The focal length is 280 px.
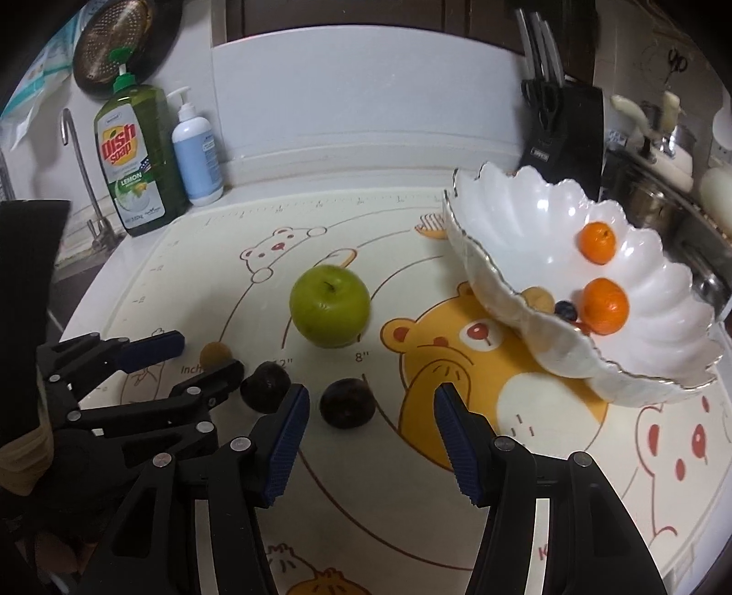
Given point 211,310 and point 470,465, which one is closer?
point 470,465

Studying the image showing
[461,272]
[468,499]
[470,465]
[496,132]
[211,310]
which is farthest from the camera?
[496,132]

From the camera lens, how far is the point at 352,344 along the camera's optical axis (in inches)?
7.10

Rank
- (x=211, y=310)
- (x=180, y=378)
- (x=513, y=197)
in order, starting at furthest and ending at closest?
(x=513, y=197), (x=211, y=310), (x=180, y=378)

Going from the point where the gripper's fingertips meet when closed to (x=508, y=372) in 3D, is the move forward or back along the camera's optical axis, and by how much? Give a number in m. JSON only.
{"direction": "forward", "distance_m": 0.035}

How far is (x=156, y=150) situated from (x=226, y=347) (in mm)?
314

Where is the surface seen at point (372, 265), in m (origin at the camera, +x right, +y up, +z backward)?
(0.002, 0.042, -0.236)

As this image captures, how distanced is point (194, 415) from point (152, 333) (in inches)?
5.36

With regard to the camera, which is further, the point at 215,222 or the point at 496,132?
the point at 496,132

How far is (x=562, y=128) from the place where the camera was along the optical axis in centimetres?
28.6

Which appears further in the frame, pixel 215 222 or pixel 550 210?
pixel 215 222

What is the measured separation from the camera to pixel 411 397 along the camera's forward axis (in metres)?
0.154

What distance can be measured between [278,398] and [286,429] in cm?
5.5

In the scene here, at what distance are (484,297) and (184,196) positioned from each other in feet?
1.372

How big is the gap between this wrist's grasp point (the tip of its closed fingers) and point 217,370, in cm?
8.3

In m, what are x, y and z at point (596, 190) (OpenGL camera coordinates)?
(0.427, 0.234, -0.364)

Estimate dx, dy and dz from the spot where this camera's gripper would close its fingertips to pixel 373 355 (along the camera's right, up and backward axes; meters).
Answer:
(0.001, 0.011, -0.045)

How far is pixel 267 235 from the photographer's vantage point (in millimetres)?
274

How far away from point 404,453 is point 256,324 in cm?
13.2

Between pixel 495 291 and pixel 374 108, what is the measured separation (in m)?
0.379

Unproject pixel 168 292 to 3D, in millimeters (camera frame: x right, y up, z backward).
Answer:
(-191, 22, -217)

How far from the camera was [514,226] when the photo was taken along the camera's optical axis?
0.859 ft

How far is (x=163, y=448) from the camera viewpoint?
7.4 centimetres

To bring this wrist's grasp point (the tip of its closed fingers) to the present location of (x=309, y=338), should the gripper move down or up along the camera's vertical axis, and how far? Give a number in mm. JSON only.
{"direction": "up", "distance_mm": 23}

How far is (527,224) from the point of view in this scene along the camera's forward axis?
264mm

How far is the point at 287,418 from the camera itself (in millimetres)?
90

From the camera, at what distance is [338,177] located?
0.386 m
